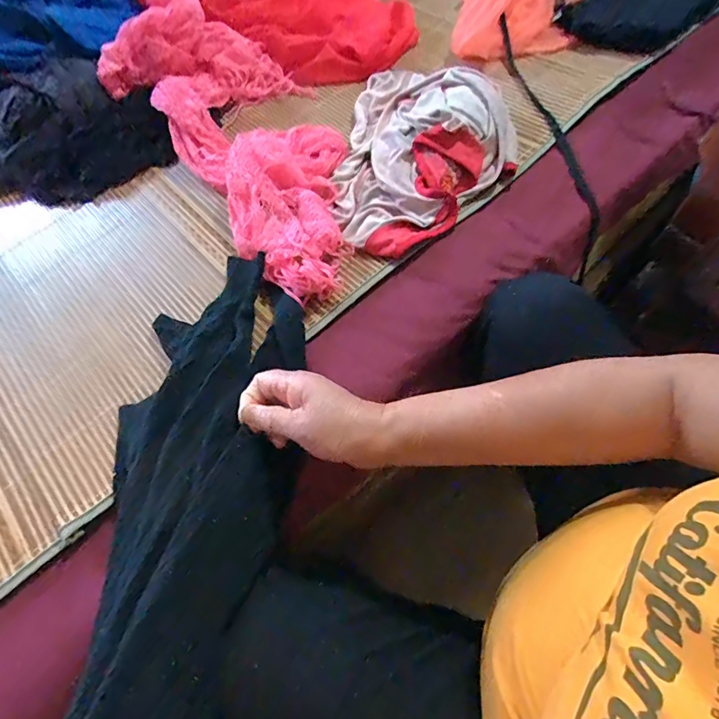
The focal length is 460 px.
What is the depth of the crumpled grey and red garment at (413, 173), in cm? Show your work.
Edges: (397, 69), (397, 257)
Physical size ≈ 22.6 cm
Apparent size = 257 - 69 = 188 px
Depth = focal length * physical size / apparent size = 460 * 22.6 / 188 = 55.3 cm
